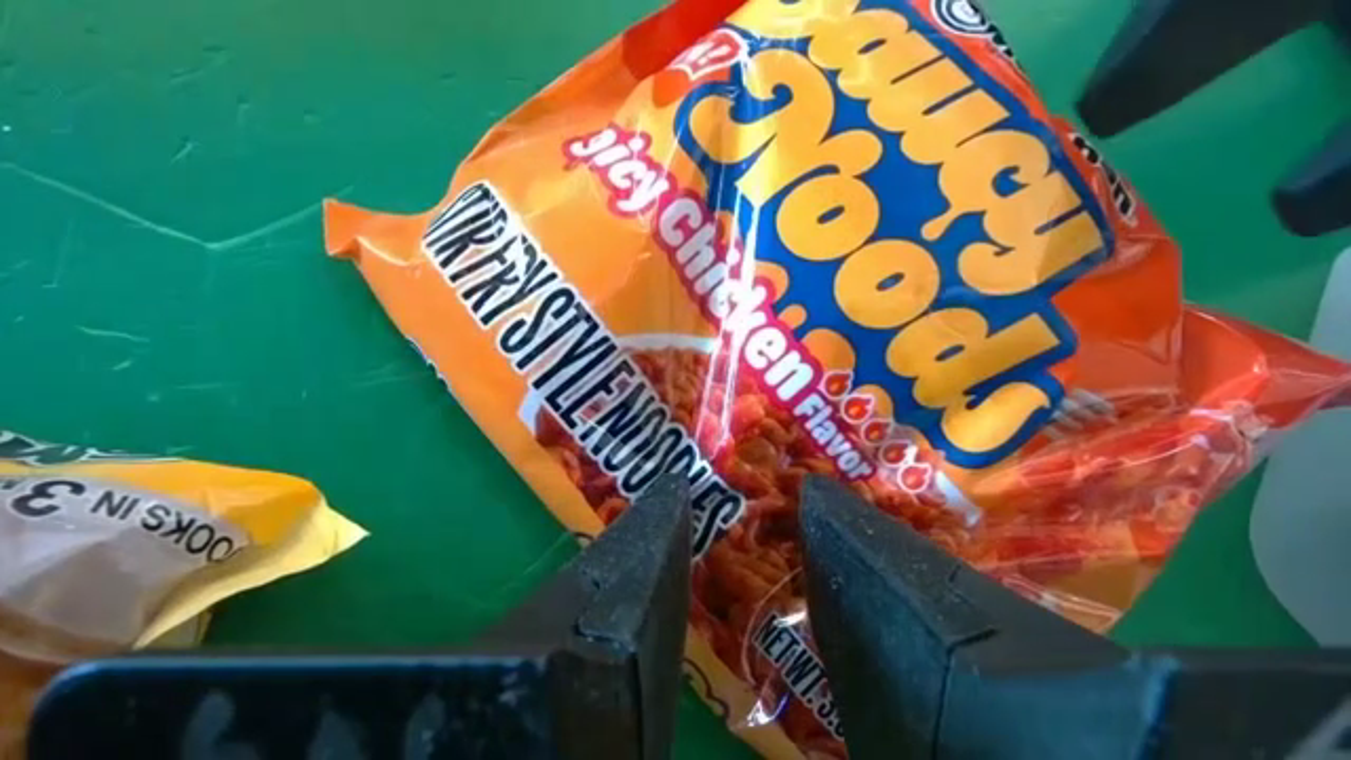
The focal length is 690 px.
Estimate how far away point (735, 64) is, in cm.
10.1
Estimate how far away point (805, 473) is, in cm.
10.0
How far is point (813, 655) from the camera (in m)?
0.10
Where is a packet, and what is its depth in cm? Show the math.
Location: (782, 262)
Opposite edges: (578, 531), (1066, 124)
Size in pixels = sqrt((1066 - 578)**2 + (531 - 124)**2) = 635 px
Physical size ~ 9.4 cm
Distance from the camera = focal length * physical size / size in pixels = 690 * 9.4 / 635 = 10.2 cm
